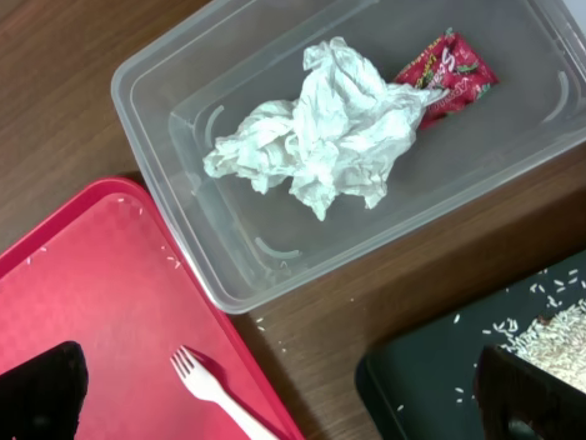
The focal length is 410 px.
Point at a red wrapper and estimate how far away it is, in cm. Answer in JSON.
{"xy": [449, 66], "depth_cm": 30.7}
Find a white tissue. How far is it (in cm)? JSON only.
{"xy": [326, 139], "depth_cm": 30.4}
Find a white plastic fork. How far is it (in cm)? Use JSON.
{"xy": [201, 383], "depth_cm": 35.6}
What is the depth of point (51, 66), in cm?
40.0
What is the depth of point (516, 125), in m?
0.312
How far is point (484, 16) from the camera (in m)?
0.318
